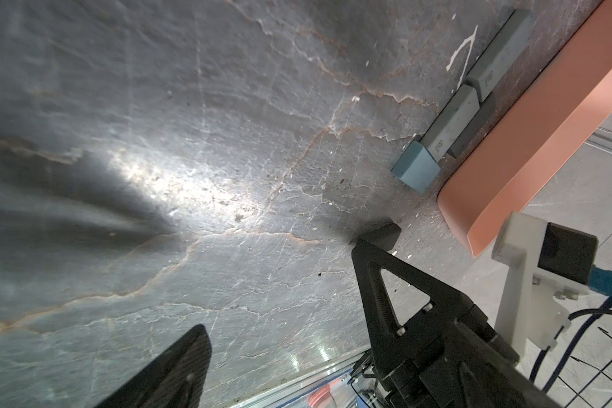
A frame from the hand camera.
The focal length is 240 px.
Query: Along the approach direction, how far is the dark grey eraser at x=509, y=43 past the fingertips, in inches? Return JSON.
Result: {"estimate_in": 4.2}
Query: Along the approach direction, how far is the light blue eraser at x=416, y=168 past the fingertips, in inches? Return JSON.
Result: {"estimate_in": 3.7}
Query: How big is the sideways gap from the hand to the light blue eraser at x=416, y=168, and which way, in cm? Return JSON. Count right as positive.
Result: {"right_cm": 6.0}
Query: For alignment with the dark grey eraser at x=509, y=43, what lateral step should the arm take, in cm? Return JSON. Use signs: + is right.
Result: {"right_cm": 10.9}
